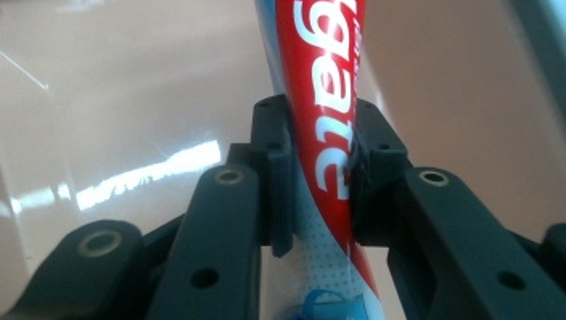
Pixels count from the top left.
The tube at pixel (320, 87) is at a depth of 0.090m.
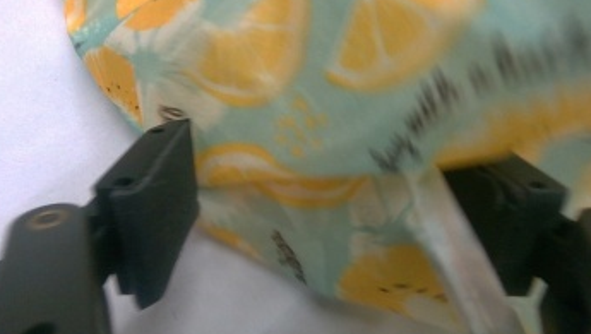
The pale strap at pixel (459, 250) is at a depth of 0.076m.
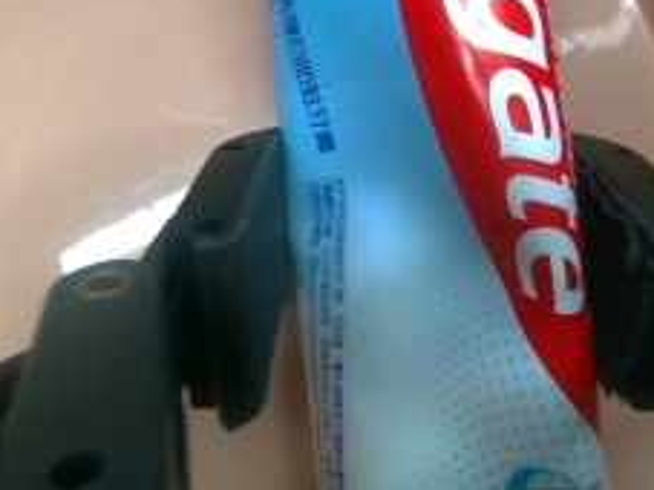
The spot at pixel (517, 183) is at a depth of 0.085m.
